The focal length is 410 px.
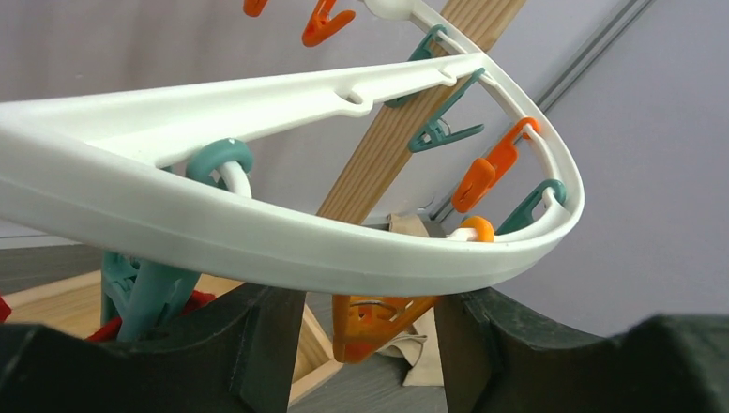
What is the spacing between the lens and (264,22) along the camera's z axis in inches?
16.92

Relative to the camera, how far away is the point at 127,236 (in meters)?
0.065

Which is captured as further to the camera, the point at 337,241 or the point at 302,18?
the point at 302,18

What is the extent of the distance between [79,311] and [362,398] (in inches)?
14.63

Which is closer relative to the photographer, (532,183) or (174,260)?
(174,260)

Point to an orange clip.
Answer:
(379,325)

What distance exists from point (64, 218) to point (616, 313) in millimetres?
797

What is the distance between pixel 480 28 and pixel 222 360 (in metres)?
0.290

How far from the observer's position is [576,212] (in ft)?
0.509

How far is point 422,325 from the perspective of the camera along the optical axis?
628 millimetres

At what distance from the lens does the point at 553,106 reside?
76.4 centimetres

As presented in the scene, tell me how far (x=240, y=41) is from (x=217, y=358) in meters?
0.435

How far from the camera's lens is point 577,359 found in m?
0.045

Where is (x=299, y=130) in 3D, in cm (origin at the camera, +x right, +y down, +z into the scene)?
(-9.1, -10.6, 57.7)

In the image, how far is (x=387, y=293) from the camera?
8.8cm

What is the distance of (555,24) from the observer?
0.630 m

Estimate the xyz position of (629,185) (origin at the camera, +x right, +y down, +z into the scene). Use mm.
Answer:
(443, -35, 663)

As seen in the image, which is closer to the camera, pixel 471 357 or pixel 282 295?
pixel 471 357
